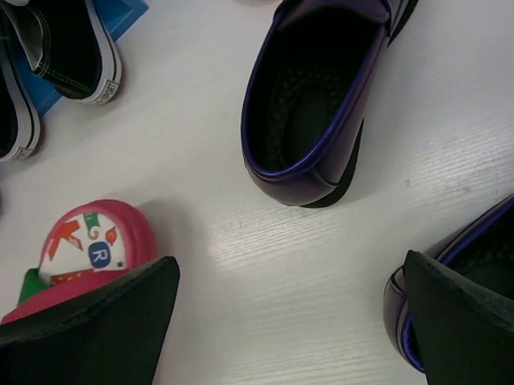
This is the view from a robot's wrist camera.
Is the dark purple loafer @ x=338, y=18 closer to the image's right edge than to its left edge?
yes
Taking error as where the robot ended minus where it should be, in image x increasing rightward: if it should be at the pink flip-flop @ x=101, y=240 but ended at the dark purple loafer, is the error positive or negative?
positive
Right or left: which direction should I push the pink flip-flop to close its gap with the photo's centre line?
right
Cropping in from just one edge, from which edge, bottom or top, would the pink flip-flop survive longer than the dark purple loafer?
top
